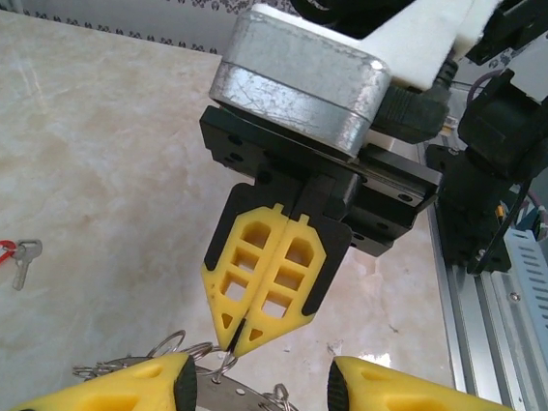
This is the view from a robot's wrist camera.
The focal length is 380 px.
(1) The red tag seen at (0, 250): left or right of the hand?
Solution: left
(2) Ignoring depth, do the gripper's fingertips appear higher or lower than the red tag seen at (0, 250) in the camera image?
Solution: lower
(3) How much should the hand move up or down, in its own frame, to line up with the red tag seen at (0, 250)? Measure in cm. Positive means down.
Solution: 9.1
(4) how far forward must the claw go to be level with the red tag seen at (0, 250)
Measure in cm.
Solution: 23.0
